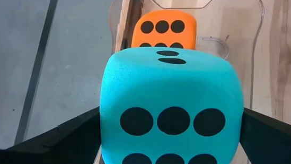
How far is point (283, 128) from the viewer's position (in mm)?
70

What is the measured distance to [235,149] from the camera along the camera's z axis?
0.286 feet

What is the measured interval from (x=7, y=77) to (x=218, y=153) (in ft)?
6.111

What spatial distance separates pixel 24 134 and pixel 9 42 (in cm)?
82.2

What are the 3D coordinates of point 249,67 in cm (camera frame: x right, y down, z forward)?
(16.0, -2.2, 25.3)

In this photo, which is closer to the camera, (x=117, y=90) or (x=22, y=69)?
(x=117, y=90)

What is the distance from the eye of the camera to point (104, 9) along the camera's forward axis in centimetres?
134.2

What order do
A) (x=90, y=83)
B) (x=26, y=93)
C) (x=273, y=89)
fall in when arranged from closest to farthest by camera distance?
(x=273, y=89) < (x=90, y=83) < (x=26, y=93)

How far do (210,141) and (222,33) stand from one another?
0.772 ft

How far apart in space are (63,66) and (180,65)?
1.435 m

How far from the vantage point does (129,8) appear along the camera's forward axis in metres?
0.307

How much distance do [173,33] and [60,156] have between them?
0.176 metres

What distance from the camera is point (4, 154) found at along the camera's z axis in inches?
1.70

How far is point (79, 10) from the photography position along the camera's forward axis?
1412 millimetres

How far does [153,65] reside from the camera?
0.270ft

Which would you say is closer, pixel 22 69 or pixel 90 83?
pixel 90 83

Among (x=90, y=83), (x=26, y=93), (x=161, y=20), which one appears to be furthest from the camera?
(x=26, y=93)

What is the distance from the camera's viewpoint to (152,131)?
84 millimetres

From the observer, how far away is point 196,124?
0.083m

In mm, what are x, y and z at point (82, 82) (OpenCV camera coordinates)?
(-458, 4, 1286)

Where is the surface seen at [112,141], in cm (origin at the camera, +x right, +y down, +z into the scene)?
(-1.7, 3.0, 8.7)

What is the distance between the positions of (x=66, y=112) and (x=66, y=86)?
190 mm
